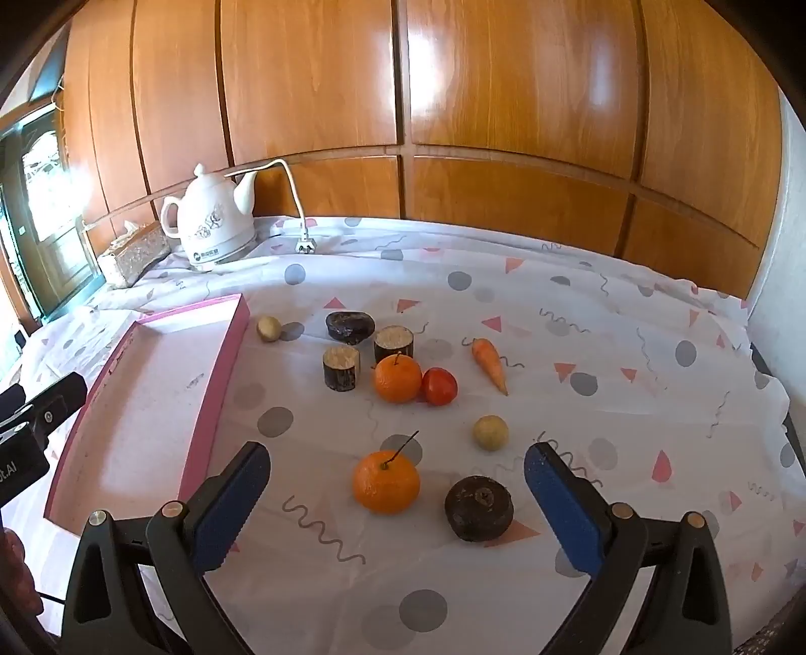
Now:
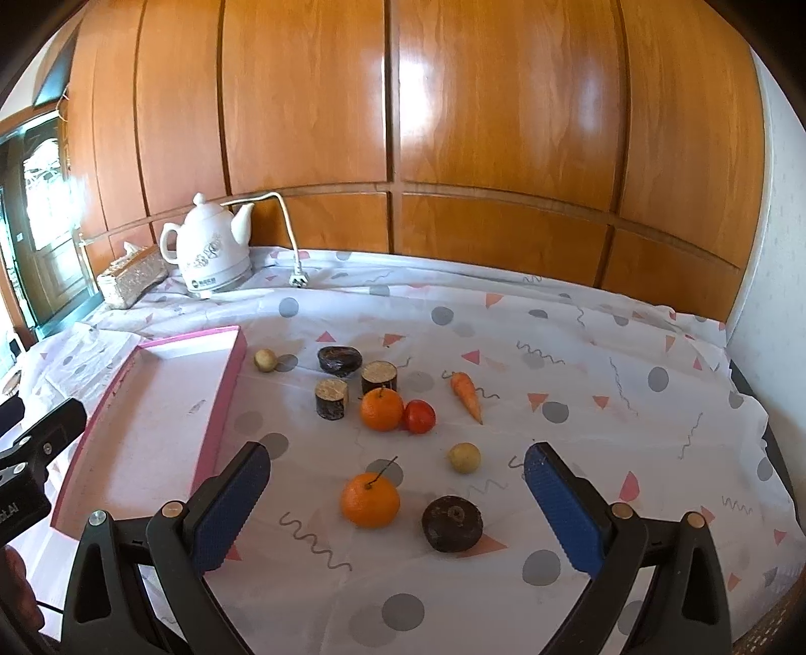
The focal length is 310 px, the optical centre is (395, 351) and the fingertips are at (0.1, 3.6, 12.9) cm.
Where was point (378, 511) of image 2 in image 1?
[395, 494]
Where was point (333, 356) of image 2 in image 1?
[343, 322]
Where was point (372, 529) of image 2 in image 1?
[388, 514]
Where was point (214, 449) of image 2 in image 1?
[211, 427]
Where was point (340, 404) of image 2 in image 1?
[351, 373]
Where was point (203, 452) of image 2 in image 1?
[198, 430]
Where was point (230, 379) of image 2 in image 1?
[230, 351]
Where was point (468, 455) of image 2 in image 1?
[495, 429]
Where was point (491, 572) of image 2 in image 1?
[522, 562]
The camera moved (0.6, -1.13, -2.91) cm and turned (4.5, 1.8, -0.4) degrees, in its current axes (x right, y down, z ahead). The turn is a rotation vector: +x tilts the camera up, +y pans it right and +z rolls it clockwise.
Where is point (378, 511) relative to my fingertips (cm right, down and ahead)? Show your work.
Same point in image 1: (395, 494)
Lens distortion: too large to triangulate
Estimated depth ≈ 18.8 cm
Right of the camera ≈ -1.2 cm
Down from the camera ≈ 10.7 cm
From the fingertips = (right, down, depth) - fingertips = (-1.2, 10.7, 18.8) - (0.1, 3.6, 12.9) = (-1.3, 7.1, 5.9) cm
Between the fingers? no
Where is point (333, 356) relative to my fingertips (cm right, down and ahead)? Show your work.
Same point in image 1: (343, 322)
Lens distortion: too large to triangulate
Estimated depth ≈ 32.1 cm
Right of the camera = (x - centre x) × depth / focal length = (333 - 395) × 32.1 / 310 = -6.4 cm
Down from the camera = (y - centre y) × depth / focal length = (356 - 351) × 32.1 / 310 = 0.5 cm
From the fingertips = (right, down, depth) - fingertips = (-6.4, 0.5, 32.1) - (0.1, 3.6, 12.9) = (-6.5, -3.1, 19.2) cm
Between the fingers? no
